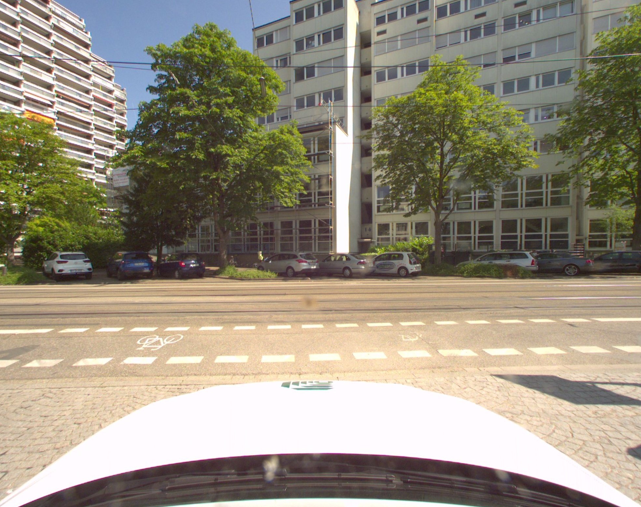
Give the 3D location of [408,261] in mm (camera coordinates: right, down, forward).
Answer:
(4923, 476, 18403)

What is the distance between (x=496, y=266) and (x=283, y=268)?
39.2 ft

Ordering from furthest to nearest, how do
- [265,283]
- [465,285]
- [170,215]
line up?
[170,215] > [265,283] > [465,285]

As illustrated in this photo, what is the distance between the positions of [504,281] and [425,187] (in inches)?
244

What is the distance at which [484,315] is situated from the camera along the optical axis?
760 centimetres

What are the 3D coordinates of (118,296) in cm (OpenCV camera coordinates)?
(-711, 149, 1069)

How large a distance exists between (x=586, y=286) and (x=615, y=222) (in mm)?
20288

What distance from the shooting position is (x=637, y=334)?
6.01m

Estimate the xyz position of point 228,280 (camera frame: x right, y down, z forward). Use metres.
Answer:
(-5.00, 1.43, 16.79)

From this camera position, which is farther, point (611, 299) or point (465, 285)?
point (465, 285)

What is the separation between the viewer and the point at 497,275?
17617mm

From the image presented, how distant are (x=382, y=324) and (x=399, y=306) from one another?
7.08ft

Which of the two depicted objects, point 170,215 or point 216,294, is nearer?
point 216,294

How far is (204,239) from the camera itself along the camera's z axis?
3260cm

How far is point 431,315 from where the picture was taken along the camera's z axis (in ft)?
24.8

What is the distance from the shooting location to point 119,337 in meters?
5.75

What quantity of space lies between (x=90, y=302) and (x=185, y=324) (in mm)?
4975

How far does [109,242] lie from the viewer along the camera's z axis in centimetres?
2473

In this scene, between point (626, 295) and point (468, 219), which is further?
point (468, 219)

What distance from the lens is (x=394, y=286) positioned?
13.5 meters

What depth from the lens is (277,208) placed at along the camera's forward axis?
28.4 m

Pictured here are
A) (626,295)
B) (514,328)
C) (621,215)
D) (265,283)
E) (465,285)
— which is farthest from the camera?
(621,215)

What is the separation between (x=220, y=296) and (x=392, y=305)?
5640 millimetres
